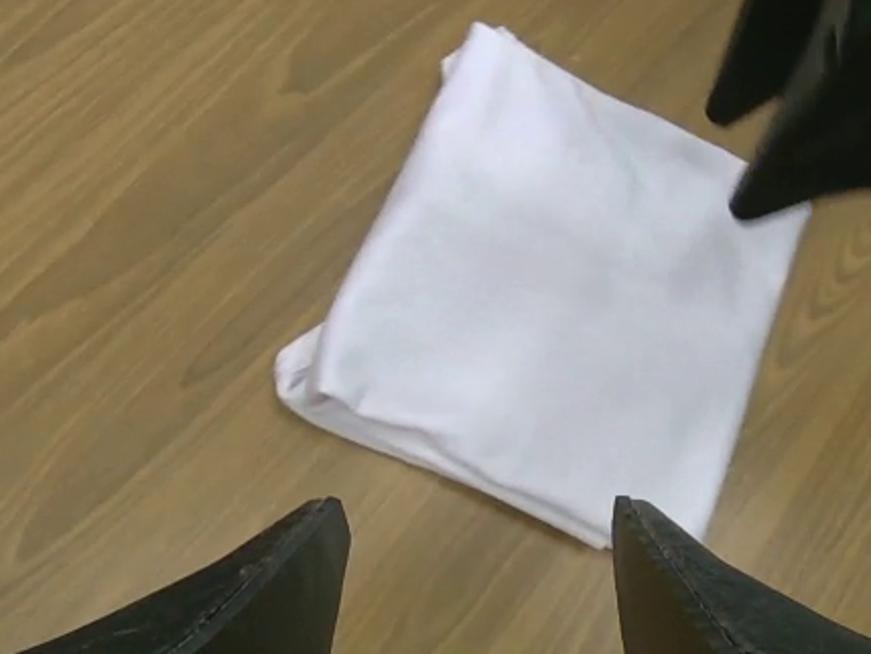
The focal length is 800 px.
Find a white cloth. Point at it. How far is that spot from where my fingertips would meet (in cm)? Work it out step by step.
Where the fingertips would meet: pixel (477, 512), depth ≈ 14.9 cm
White cloth: pixel (541, 334), depth ≈ 38.6 cm
Ahead = object depth - fingertip depth = 38.6 - 14.9 = 23.7 cm
Right of the fingertips ≈ 2.1 cm
Down from the fingertips ≈ -6.1 cm
Distance = √(ahead² + right² + down²) = √(23.7² + 2.1² + (-6.1)²) = 24.6 cm
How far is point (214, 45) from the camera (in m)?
0.387
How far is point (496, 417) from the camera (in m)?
0.369
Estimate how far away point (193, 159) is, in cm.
37.2
